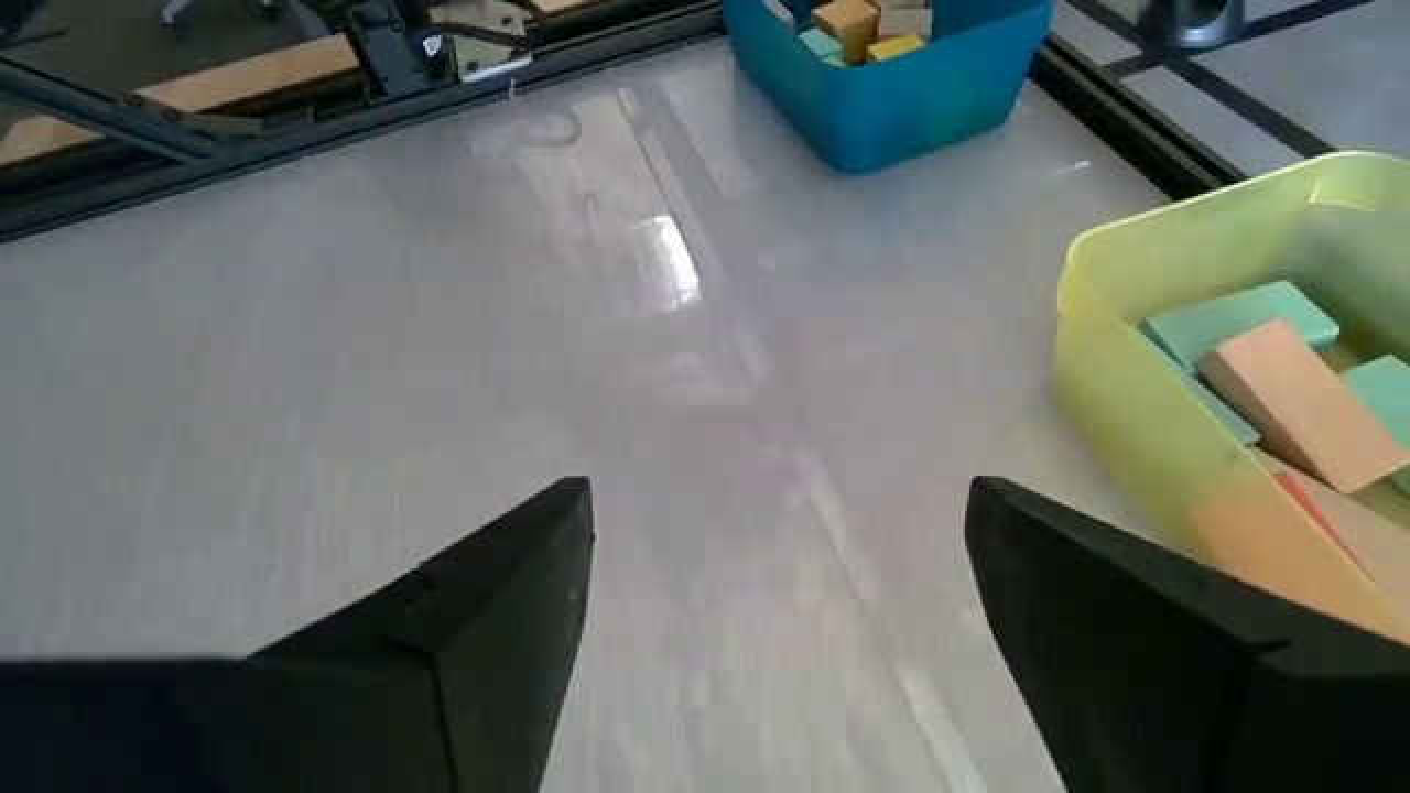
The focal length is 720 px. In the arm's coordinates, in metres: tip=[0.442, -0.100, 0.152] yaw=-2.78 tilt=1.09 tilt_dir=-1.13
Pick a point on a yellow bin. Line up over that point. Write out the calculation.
Yellow bin: pixel (1309, 223)
Where the gripper would land: (803, 772)
Error right in the picture ≈ 0.204 m
Error up in the picture ≈ 0.167 m
Picture right, in the arm's axes = (cos(yaw), sin(yaw)) = (cos(-2.78), sin(-2.78)) = (-0.935, -0.354)
Picture up, in the arm's axes = (-sin(yaw), cos(yaw)) = (0.354, -0.935)
Move = error right × picture right + error up × picture up = 0.204 × (-0.935, -0.354) + 0.167 × (0.354, -0.935) = (-0.132, -0.228) m
Target = tip + move = (0.442, -0.100) + (-0.132, -0.228) = (0.310, -0.328) m
Length of the move = √((-0.132)² + (-0.228)²) = 0.263 m
Lined up already (within 0.02 m)? 0.263 ≥ 0.02, so no
